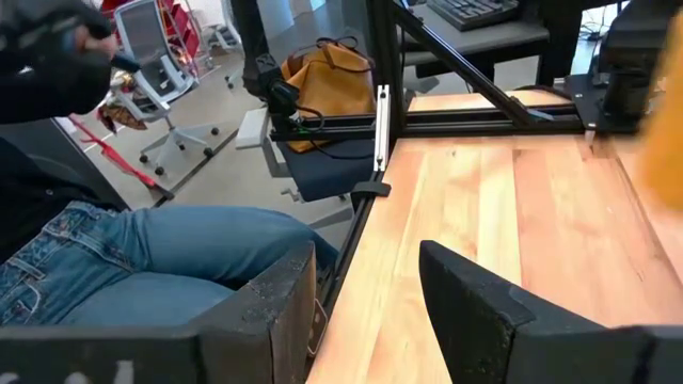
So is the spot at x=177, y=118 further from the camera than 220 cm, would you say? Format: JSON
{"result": true}

